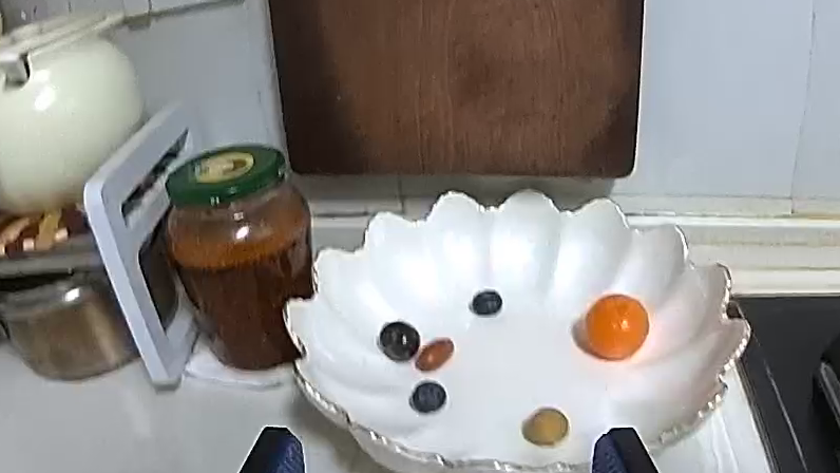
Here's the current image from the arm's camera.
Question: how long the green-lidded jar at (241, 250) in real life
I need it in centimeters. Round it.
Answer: It comes to about 16 centimeters.

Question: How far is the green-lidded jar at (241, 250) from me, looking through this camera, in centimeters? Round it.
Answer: Around 40 centimeters.

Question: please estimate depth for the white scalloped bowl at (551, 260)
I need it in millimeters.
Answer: Approximately 511 millimeters.

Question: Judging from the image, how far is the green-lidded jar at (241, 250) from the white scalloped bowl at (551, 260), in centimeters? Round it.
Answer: I get 24 centimeters.

